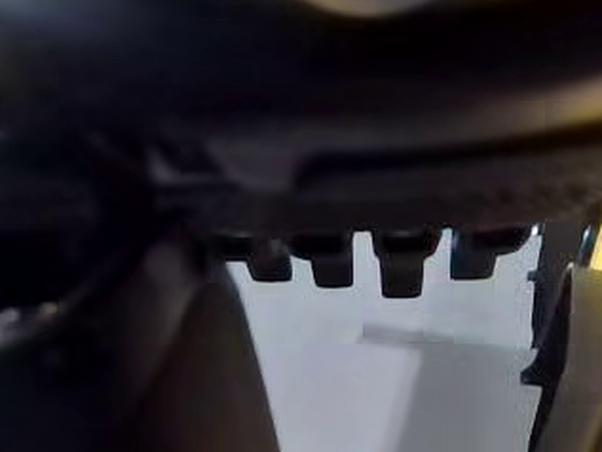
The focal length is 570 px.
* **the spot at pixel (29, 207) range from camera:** 2.3 inches
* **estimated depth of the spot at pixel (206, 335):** 2.5 inches
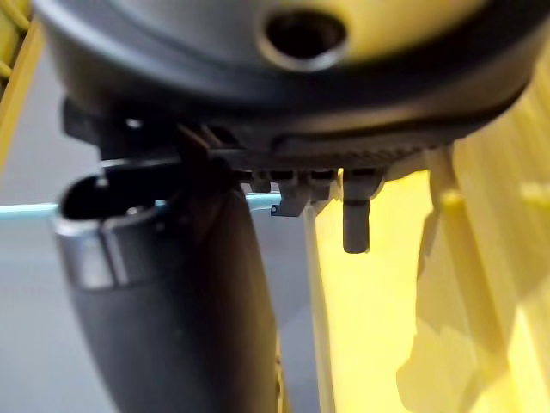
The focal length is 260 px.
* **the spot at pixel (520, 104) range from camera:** 3.1 inches
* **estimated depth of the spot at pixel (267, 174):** 3.8 inches
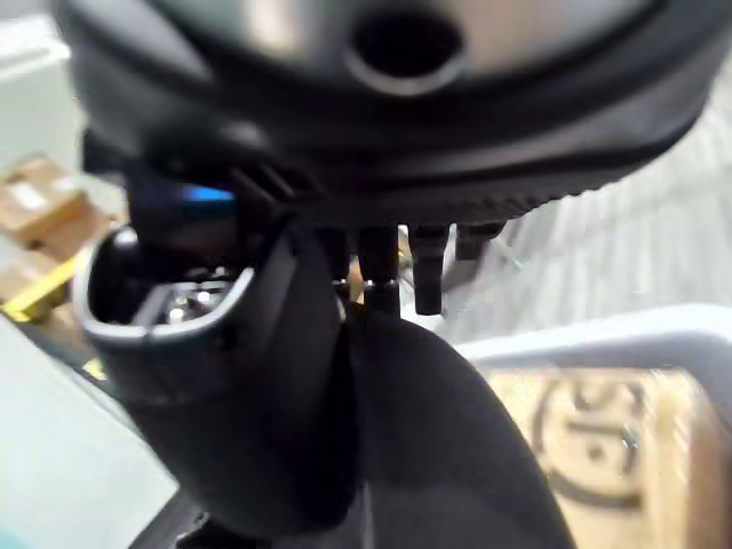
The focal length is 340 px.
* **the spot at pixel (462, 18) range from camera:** 1.5 inches
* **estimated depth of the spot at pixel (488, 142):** 1.9 inches
